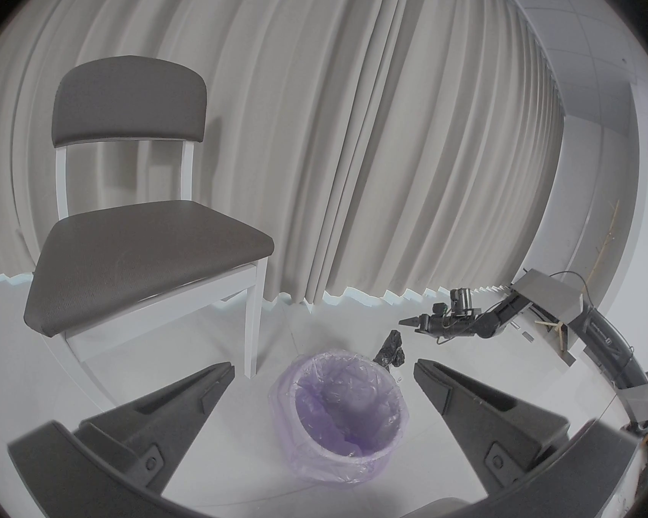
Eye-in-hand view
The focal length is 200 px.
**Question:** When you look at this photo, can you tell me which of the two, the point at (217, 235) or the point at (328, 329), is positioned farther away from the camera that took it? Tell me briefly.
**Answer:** Probably the point at (328, 329).

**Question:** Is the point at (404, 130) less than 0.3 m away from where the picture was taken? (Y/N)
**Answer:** N

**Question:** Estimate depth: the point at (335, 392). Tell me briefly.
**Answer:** 0.429 m or so.

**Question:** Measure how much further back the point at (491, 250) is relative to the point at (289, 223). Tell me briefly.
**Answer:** About 0.720 m.

